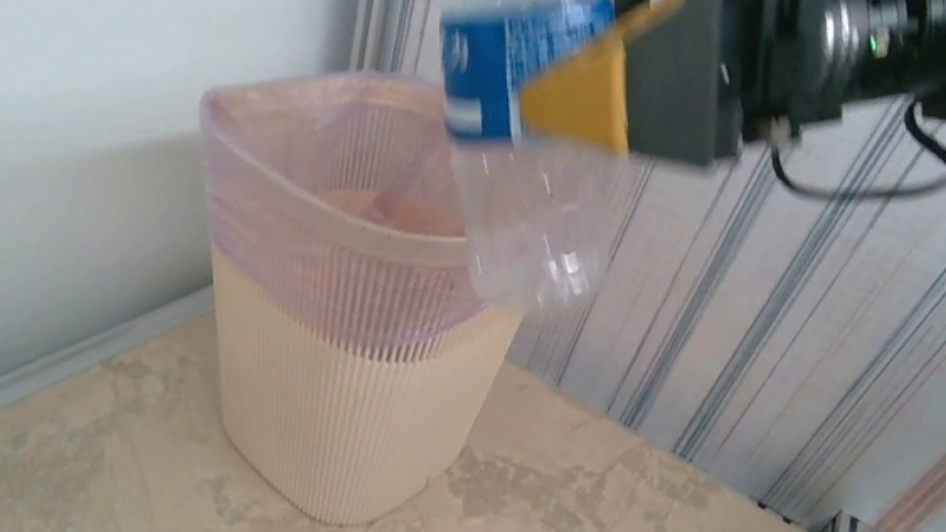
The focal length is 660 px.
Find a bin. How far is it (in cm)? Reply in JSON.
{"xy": [361, 349], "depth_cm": 43.2}
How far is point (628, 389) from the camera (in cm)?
82.3
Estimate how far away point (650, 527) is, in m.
0.65
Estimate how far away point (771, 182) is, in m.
0.64
